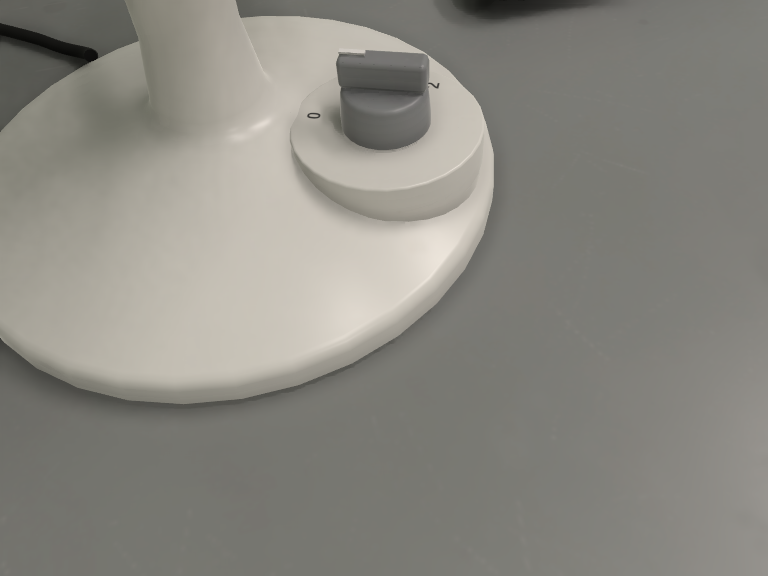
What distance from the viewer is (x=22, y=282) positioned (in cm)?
22.7

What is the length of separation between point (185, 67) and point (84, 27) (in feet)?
0.616

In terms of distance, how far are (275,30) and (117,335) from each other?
167mm

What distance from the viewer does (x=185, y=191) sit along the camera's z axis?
229 millimetres

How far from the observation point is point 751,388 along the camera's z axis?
0.685ft

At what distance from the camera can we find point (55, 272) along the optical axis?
8.87 inches

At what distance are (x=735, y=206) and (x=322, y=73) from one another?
0.168 metres

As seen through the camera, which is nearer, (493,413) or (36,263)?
(493,413)

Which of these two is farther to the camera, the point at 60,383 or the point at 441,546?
the point at 60,383

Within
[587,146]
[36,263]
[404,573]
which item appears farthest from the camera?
[587,146]

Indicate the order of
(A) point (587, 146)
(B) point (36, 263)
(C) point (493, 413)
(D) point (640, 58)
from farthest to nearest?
1. (D) point (640, 58)
2. (A) point (587, 146)
3. (B) point (36, 263)
4. (C) point (493, 413)

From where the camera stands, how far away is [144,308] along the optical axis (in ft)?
0.703

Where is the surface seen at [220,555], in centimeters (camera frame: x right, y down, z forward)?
(-4.5, 7.4, 18.6)

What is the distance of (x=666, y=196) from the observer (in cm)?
26.2

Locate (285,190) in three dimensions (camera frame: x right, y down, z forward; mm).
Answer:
(-34, -33, 230)

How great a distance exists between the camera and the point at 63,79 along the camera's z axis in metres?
0.306

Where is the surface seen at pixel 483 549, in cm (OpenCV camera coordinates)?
(2.7, 7.1, 18.3)

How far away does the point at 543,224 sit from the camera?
0.256 m

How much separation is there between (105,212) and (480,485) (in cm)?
15.3

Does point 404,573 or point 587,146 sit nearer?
point 404,573

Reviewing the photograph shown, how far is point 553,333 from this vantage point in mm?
225

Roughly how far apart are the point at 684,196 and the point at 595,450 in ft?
0.384

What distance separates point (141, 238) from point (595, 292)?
0.510 feet
